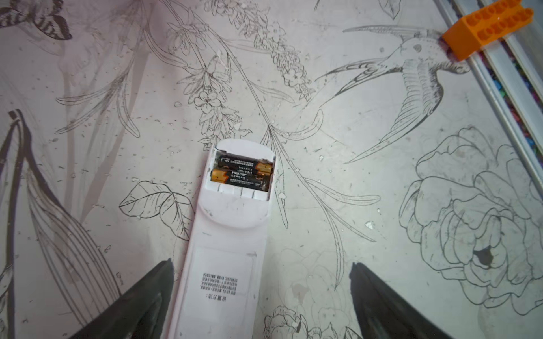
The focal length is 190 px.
**Whether the batteries is to the gripper's right.**
no

**How far is the batteries from me, looking through this camera? [centimeters] A rough figure will do. Digits only.**
15

**If the gripper moves 2 cm in the direction it points, is it still short of the white remote control, or not?**
yes

**is the white remote control more right than the gripper fingers**
no

